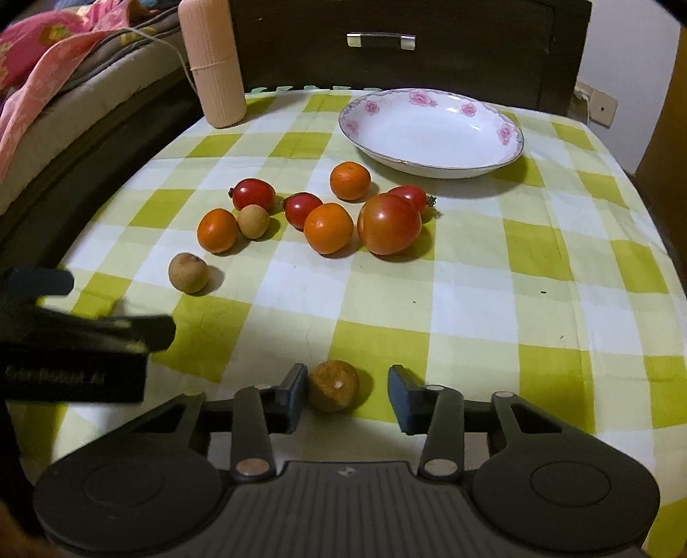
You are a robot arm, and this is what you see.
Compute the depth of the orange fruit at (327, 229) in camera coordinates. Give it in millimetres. Estimated at 203 mm.
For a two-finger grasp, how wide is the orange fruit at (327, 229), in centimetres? About 3.2 cm.
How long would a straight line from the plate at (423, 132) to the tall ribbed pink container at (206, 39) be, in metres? Around 0.269 m.
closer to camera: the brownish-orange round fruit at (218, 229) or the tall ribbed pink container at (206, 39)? The brownish-orange round fruit is closer to the camera.
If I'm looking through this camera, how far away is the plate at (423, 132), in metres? Looks like 0.301 m.
